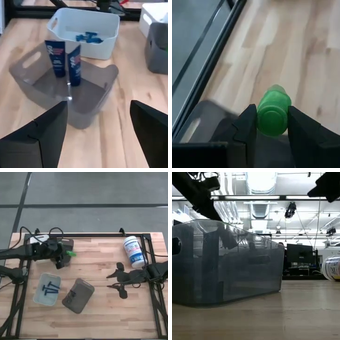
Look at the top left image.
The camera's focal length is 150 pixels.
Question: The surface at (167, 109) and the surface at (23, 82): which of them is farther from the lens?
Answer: I'd go with the surface at (167, 109).

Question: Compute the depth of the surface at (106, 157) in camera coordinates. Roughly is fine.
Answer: Somewhere near 11 inches.

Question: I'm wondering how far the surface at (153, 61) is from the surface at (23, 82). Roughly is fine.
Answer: I'd say 13 inches.

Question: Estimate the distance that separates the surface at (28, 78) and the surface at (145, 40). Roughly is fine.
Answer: Close to 16 inches.

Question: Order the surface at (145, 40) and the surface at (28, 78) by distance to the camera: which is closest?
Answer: It looks like the surface at (28, 78) is nearer.

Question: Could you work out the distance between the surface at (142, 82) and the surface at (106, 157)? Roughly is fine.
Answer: That's roughly 8 inches.

